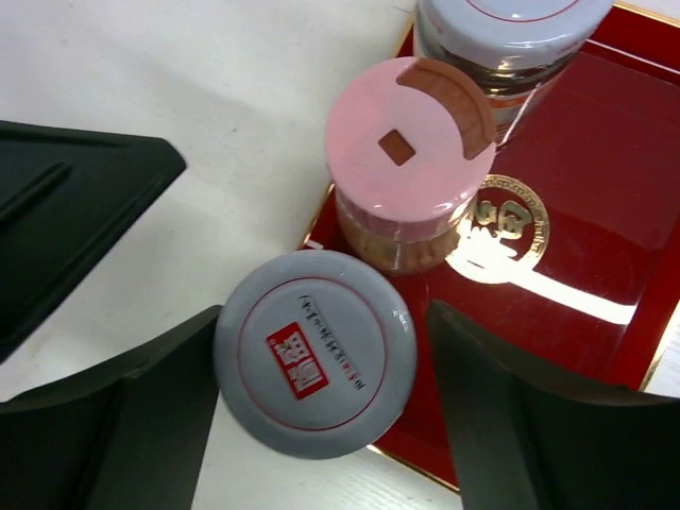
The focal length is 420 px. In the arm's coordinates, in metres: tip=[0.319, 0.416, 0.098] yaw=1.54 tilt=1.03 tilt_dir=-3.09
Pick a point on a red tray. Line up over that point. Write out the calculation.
Red tray: pixel (584, 294)
Where the gripper would land: (327, 312)
Offset right in the image ≈ 0.116 m
Offset up in the image ≈ 0.008 m
Image right, in the arm's axes = (cos(yaw), sin(yaw)) = (cos(1.54), sin(1.54)) = (0.031, 1.000)
Image up, in the arm's axes = (-sin(yaw), cos(yaw)) = (-1.000, 0.031)
Move = offset right × image right + offset up × image up = 0.116 × (0.031, 1.000) + 0.008 × (-1.000, 0.031) = (-0.004, 0.116) m
Goal = tip + move = (0.319, 0.416) + (-0.004, 0.116) = (0.315, 0.532) m
Length of the move = √((-0.004)² + 0.116²) = 0.116 m
Lined up before moving (within 0.02 m)? 0.116 ≥ 0.02, so no
